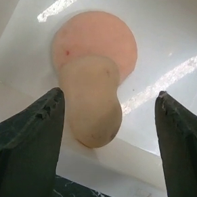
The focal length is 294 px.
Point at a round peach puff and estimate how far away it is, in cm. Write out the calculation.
Position in the image: (97, 36)
Opposite edges: (54, 35), (137, 52)
Span in pixels = √((137 - 54)² + (52 - 35)²) = 85 px
Actual span ≈ 5.9 cm
Distance = focal length × actual span / span in pixels = 294 × 5.9 / 85 = 20.4 cm
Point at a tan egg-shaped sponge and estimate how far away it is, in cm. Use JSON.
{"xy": [92, 106], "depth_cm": 16.6}
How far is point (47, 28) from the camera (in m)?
0.207
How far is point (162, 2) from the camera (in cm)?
22.0
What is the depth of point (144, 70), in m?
0.223
